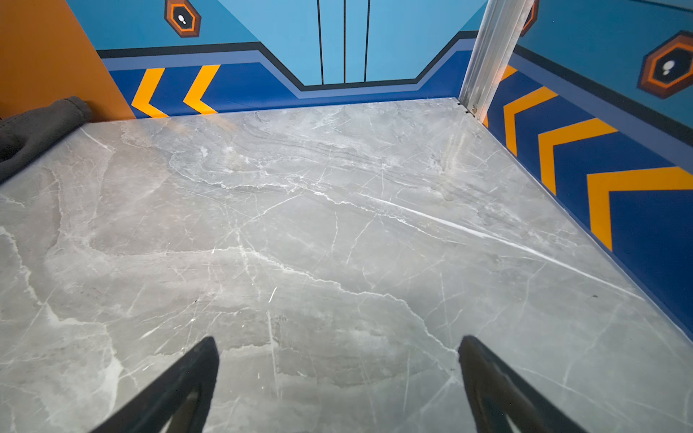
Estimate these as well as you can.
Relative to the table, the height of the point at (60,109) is 2.1 cm.
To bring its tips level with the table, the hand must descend 7.5 cm.
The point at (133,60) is 6.2 cm above the table.
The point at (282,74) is 3.2 cm above the table.
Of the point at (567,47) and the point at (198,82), the point at (198,82) is lower.
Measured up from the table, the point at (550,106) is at 3.1 cm.
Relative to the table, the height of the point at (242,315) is 0.0 cm.
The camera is 17.8 cm above the table.
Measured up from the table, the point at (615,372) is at 0.0 cm.
